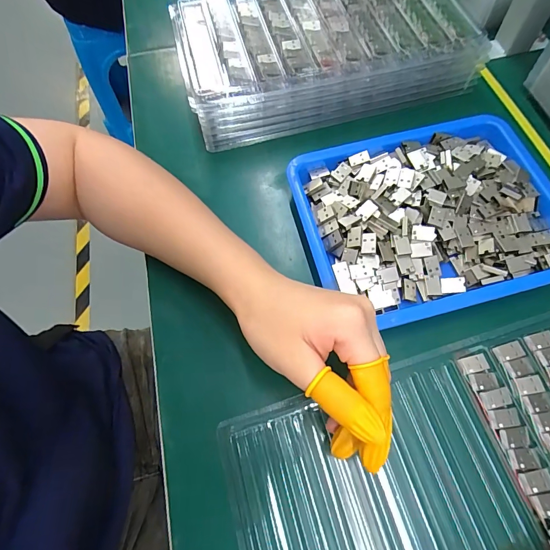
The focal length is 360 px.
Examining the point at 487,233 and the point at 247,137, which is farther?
the point at 247,137

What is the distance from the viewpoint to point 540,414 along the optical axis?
23.7 centimetres

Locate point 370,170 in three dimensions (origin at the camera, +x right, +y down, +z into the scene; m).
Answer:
(0.086, -0.094, 0.313)

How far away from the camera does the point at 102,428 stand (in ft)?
1.16

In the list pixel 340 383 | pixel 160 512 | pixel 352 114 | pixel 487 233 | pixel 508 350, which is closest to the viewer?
pixel 340 383

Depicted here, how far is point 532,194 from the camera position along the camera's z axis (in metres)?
0.29

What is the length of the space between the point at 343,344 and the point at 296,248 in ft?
0.46

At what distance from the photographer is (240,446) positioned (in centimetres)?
25.1

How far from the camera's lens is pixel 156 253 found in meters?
0.29

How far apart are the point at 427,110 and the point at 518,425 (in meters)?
0.32

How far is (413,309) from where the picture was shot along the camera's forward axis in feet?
0.84

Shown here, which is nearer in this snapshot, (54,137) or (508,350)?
(508,350)

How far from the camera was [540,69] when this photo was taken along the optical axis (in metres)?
0.34

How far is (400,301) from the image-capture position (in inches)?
10.93

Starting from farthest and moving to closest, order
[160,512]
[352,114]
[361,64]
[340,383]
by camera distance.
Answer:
[160,512], [352,114], [361,64], [340,383]

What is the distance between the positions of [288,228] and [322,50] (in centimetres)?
18.4

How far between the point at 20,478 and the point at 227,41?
1.341 feet

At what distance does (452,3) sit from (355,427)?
0.42 meters

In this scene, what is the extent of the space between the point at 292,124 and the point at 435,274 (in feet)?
0.67

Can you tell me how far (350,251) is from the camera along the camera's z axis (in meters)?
0.29

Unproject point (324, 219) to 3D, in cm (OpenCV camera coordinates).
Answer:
(4.3, -4.8, 30.2)

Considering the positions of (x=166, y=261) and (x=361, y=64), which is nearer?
(x=166, y=261)

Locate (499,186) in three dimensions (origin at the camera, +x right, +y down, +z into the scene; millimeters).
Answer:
(194, -76, 295)
